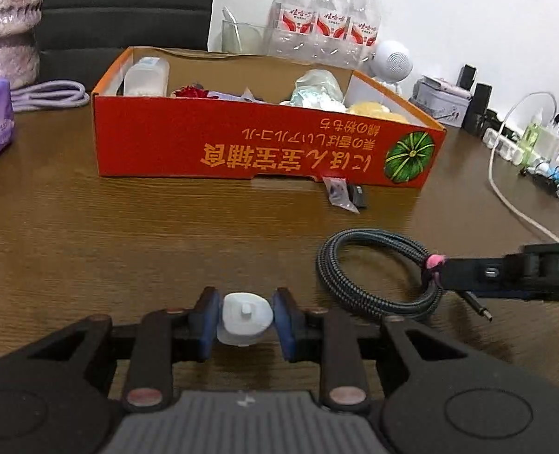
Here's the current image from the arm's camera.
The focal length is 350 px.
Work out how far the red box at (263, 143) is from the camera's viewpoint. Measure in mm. 270 mm
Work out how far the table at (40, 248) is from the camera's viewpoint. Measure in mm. 181 mm
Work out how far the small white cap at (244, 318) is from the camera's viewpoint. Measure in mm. 136 mm
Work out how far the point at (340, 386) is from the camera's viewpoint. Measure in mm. 65 mm
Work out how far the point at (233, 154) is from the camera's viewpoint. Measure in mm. 270 mm
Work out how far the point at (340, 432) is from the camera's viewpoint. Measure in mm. 52 mm
